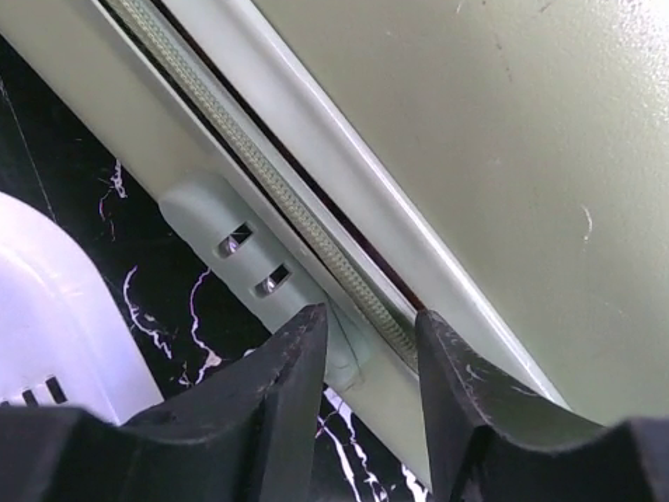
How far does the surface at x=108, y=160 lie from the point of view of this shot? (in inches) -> The surface at x=108, y=160 sits about 9.3in away.
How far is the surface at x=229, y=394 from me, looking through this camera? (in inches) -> Roughly 3.4in.
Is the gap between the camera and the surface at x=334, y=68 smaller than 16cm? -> Yes
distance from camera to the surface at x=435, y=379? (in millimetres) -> 116mm, roughly.
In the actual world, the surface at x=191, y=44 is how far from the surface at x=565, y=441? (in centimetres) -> 10.6cm or so.
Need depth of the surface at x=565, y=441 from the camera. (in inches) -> Depth: 2.6in.
